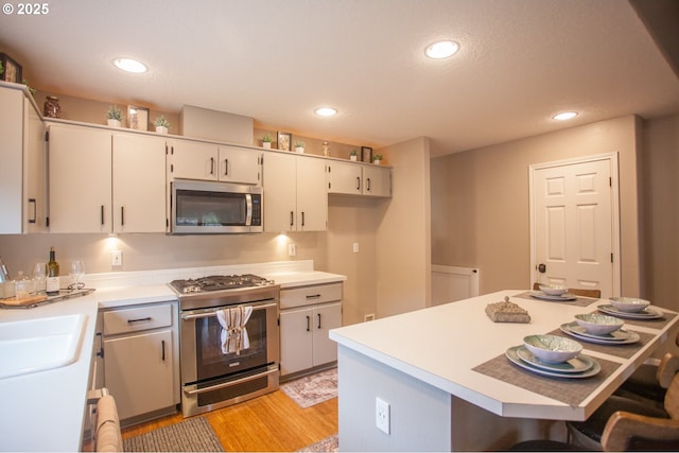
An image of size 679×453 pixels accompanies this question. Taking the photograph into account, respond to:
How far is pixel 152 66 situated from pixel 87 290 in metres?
1.63

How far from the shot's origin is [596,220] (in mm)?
3230

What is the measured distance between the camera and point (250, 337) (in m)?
2.70

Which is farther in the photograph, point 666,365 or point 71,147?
point 71,147

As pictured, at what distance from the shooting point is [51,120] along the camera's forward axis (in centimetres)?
220

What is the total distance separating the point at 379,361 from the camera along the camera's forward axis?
1245 mm

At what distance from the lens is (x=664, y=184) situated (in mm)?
3023

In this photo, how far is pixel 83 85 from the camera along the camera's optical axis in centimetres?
232

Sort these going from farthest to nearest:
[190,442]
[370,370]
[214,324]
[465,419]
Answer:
[214,324] → [190,442] → [370,370] → [465,419]

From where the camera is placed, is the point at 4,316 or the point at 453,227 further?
the point at 453,227

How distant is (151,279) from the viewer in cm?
276

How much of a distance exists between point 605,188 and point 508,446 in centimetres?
294

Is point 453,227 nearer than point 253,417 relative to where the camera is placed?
No

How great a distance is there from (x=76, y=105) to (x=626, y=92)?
4179mm

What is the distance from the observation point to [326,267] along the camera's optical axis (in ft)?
12.6

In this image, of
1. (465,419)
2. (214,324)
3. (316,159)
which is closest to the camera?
(465,419)

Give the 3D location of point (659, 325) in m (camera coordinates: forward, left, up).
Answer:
(1.59, -1.53, -0.47)

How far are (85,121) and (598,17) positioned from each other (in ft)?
11.0

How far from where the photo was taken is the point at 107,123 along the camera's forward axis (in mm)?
2518

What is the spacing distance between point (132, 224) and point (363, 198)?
2.52m

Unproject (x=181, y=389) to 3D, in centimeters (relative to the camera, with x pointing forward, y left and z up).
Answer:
(239, 114, -118)

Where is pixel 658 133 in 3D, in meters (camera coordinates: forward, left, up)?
(3.08, -2.96, 0.87)

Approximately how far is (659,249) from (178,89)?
14.2 ft
